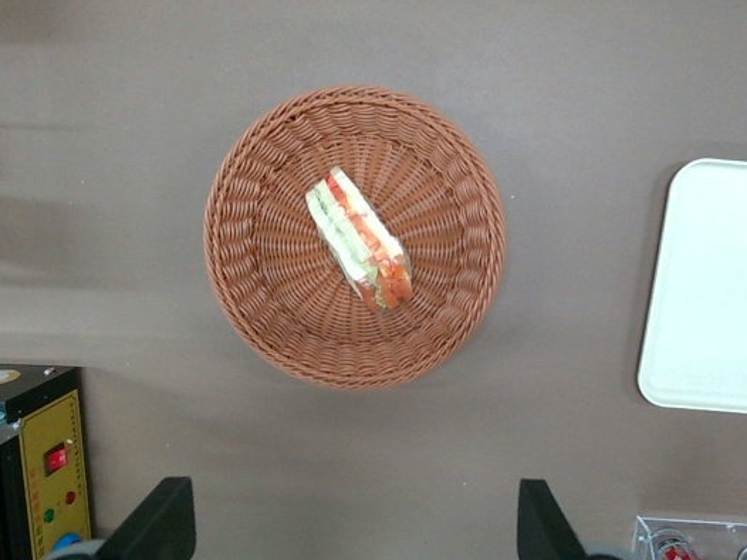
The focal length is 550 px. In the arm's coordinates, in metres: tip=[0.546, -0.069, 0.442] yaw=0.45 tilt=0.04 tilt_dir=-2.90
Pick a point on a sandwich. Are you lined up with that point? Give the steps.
Sandwich: pixel (358, 239)
Where the gripper would land: (404, 294)
Error right in the picture ~ -0.036 m
Error up in the picture ~ 0.063 m
Picture right, in the arm's axes = (cos(yaw), sin(yaw)) = (cos(0.45), sin(0.45)) = (0.900, 0.435)
Picture up, in the arm's axes = (-sin(yaw), cos(yaw)) = (-0.435, 0.900)
Move = error right * picture right + error up * picture up = -0.036 * (0.900, 0.435) + 0.063 * (-0.435, 0.900) = (-0.060, 0.041) m
Target = tip + move = (0.546, -0.069) + (-0.060, 0.041) = (0.486, -0.028) m
Distance to move = sqrt((-0.060)**2 + 0.041**2) = 0.073 m
Lined up (within 0.02 m)? 0.073 >= 0.02, so no
